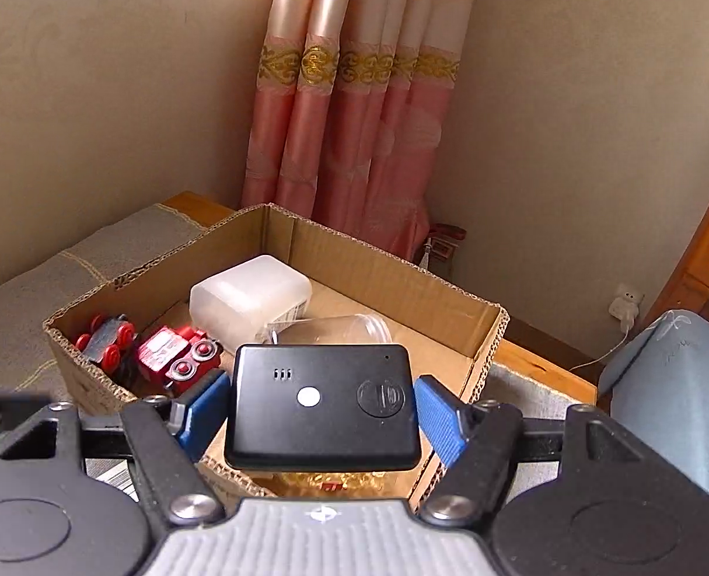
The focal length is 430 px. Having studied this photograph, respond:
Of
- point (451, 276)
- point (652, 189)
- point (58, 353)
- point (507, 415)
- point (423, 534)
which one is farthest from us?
point (451, 276)

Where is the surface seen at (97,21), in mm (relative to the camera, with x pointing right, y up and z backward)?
(-258, 274, -323)

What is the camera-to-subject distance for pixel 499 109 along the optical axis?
1.033 m

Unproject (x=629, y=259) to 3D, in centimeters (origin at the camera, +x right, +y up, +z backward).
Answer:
(77.7, 7.6, -104.3)

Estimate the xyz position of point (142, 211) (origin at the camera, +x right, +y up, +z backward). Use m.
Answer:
(-0.257, 0.093, -0.477)

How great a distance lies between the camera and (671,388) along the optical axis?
0.688m

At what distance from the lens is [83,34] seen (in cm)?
31.7

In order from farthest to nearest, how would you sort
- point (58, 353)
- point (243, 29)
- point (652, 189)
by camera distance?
point (652, 189) > point (243, 29) > point (58, 353)

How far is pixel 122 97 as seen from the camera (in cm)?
40.7

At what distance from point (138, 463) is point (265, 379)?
0.241 feet

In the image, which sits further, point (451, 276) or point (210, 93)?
point (451, 276)

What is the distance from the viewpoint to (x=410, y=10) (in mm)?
609

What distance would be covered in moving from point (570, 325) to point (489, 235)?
0.386m

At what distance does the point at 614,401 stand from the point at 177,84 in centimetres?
112.7

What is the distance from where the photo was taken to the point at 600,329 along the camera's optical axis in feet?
3.860

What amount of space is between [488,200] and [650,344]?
23.43 inches

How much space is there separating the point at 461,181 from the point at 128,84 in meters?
0.955

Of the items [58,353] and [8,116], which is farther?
[8,116]

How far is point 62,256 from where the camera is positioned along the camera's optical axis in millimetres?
382

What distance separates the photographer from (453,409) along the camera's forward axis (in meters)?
0.108

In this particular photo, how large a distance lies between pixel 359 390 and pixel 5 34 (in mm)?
413

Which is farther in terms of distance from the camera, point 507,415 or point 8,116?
point 8,116

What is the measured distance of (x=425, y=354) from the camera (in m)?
0.383
